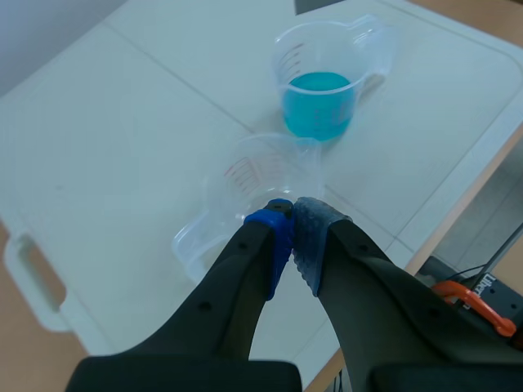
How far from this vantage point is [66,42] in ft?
1.95

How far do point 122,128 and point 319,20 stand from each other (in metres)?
0.30

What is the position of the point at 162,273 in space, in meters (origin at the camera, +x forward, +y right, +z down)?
(0.323, -0.102, 0.072)

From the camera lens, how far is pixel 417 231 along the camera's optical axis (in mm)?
299

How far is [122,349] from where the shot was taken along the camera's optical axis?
0.30 m

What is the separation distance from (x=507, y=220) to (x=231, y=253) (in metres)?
1.40

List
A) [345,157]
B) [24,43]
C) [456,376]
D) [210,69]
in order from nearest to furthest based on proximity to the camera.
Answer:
1. [456,376]
2. [345,157]
3. [210,69]
4. [24,43]

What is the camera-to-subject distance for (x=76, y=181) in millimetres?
385

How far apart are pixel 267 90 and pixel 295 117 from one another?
9.3 cm

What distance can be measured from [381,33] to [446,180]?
0.16 m

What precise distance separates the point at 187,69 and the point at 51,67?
0.727 feet

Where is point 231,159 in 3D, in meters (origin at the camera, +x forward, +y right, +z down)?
(0.363, -0.037, -0.050)

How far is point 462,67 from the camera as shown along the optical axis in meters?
0.36

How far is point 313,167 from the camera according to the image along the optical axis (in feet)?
1.12

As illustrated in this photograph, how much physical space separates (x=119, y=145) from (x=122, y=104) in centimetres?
6.6

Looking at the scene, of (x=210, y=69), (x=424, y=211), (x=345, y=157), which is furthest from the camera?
(x=210, y=69)

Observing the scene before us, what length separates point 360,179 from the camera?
32.8 cm

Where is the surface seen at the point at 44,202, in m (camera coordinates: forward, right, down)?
(0.380, -0.262, 0.000)

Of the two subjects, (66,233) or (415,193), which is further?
(66,233)

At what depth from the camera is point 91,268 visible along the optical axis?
0.34 meters

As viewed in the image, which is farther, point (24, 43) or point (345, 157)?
point (24, 43)

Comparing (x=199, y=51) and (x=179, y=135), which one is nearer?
(x=179, y=135)

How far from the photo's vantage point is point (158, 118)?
0.40 m
